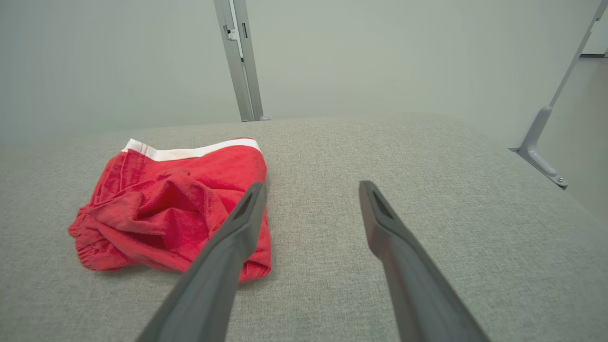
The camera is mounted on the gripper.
Relative to the camera, point <539, 184> sits at a depth of twenty-six centimetres.
Of point <482, 304> and point <235, 37>, the one farther from the camera is point <235, 37>.
The additional distance from the camera to point <412, 126>, beyond point <293, 252>, is eighteen centimetres.
The depth of point <338, 71> exceeds that of point <145, 163> by forty-one centimetres.
A string stretched from point <412, 126> to point <235, 37> would measure forty-nine centimetres.
